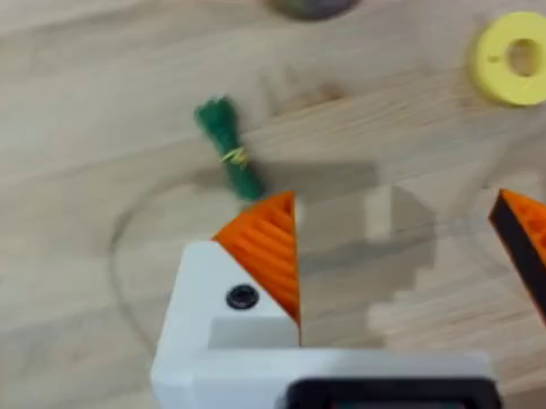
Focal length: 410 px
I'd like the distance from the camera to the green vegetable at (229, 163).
392 millimeters
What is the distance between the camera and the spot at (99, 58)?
427 millimeters
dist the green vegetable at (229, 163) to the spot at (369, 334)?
212 millimeters
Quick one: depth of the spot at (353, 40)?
425 millimeters
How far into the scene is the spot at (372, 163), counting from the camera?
410 millimeters
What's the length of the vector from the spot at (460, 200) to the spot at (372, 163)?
95 millimeters
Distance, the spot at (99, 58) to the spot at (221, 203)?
192 millimeters
